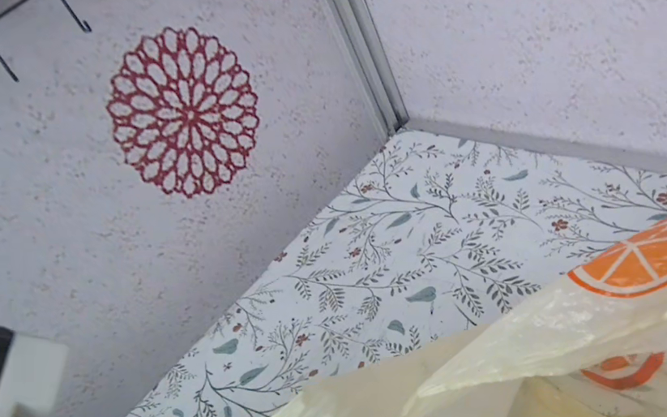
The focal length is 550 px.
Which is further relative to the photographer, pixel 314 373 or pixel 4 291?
pixel 4 291

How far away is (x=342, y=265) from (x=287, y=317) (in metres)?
0.080

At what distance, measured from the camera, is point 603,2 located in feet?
1.591

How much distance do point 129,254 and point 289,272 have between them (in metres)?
0.179

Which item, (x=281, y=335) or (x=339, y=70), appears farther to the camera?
(x=339, y=70)

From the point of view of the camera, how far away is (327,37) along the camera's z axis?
2.436 ft

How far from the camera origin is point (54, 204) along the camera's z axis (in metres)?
0.590

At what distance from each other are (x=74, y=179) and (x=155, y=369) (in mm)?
229

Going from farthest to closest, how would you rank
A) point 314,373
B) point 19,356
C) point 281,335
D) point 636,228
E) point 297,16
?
point 297,16 > point 281,335 > point 314,373 > point 636,228 > point 19,356

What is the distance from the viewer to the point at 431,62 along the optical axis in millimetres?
702

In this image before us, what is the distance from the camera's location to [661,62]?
475 mm

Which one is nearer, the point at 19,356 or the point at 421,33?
the point at 19,356

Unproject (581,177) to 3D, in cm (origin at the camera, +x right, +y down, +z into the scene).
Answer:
(24.9, -2.8, 52.8)

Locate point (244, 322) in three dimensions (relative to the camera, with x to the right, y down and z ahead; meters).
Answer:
(-0.097, 0.121, 0.612)

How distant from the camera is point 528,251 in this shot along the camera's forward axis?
0.491m

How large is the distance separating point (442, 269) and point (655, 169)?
21.9 cm

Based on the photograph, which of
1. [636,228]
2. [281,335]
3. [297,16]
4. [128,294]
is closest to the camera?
[636,228]

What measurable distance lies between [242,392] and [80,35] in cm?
35.7

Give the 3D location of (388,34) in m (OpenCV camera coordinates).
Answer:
(0.076, -0.203, 0.730)

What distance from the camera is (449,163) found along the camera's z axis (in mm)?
643

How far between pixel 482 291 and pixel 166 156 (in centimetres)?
38.1

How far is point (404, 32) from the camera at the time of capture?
2.311ft

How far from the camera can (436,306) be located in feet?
1.625
